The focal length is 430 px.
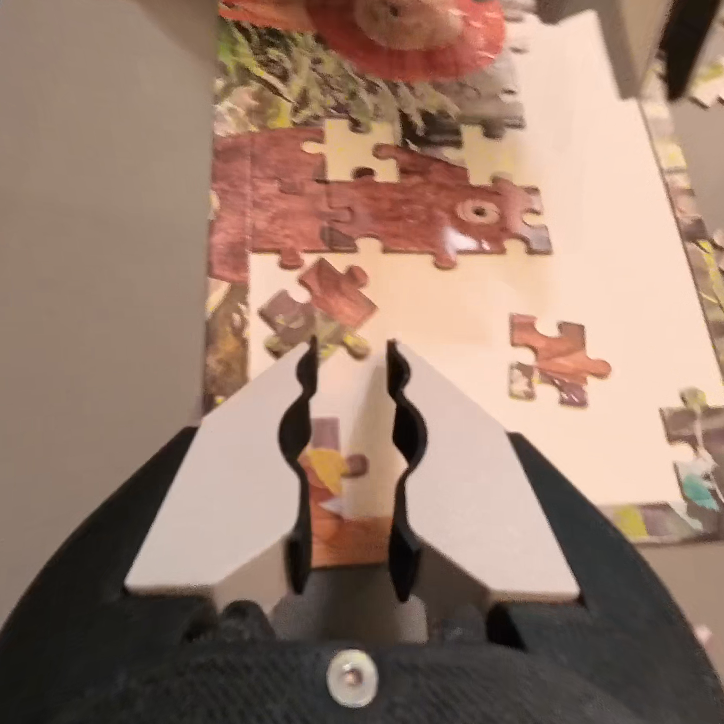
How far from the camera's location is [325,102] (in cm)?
19.9

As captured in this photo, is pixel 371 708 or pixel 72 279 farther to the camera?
pixel 72 279

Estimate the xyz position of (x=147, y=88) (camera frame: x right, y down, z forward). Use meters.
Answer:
(-0.093, -0.117, 0.190)

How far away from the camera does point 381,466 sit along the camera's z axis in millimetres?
149

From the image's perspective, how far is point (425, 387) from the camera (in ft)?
0.350

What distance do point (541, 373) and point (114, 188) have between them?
0.184 meters

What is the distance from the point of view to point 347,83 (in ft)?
0.670

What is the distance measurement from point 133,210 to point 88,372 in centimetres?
6.7

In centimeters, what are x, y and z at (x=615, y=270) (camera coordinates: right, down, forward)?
(10.8, -3.8, 18.8)

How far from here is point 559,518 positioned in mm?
73

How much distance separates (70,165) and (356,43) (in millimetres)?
141

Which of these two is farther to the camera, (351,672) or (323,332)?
(323,332)

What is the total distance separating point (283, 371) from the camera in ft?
0.369

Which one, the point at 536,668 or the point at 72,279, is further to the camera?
the point at 72,279

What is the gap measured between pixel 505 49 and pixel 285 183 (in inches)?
5.41

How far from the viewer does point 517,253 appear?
0.608ft

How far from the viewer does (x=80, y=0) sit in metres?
0.201
